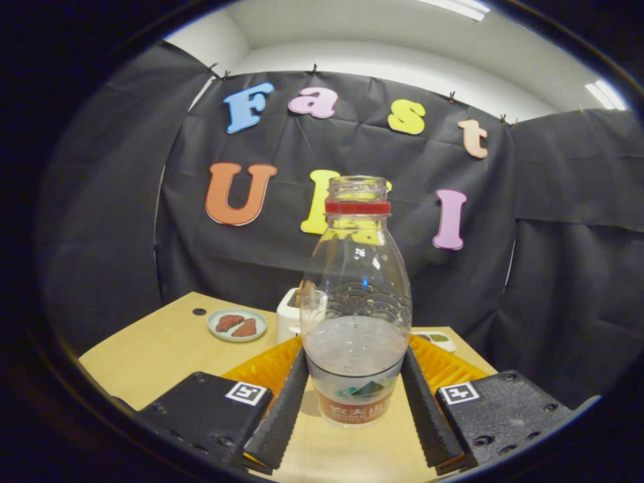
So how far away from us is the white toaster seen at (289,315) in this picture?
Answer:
About 50.9 centimeters
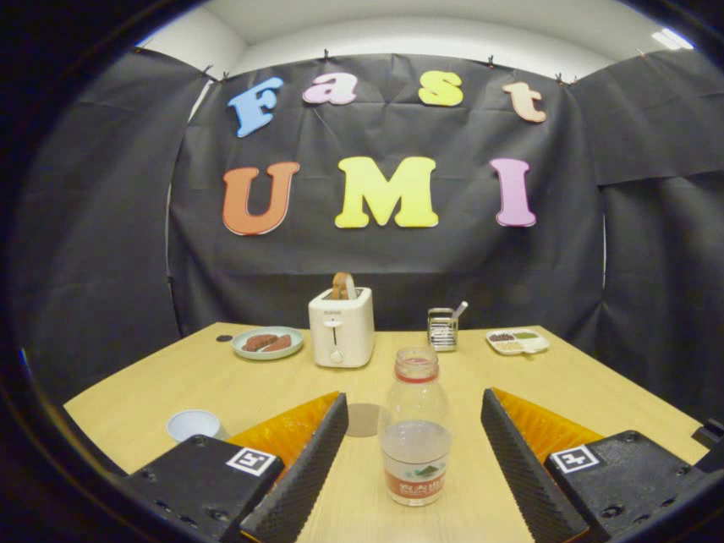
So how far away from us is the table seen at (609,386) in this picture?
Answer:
About 33.0 centimeters
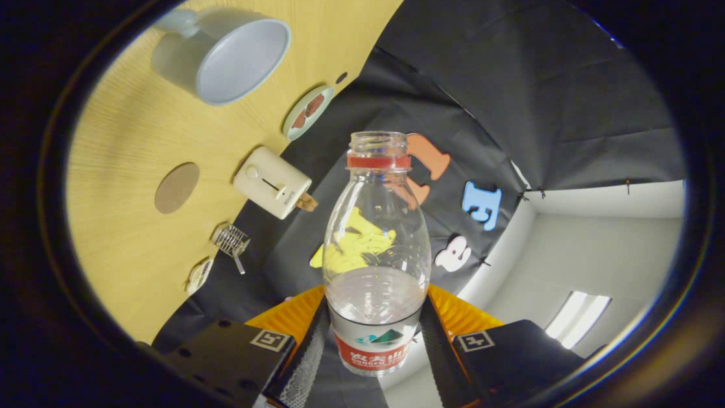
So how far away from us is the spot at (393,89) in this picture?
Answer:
About 84.0 centimeters
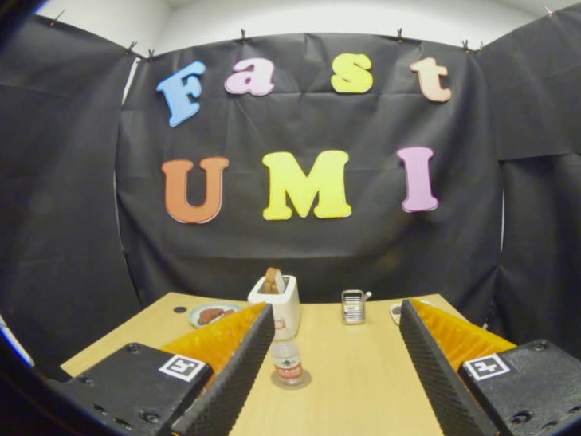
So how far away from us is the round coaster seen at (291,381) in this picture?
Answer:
About 49.6 centimeters
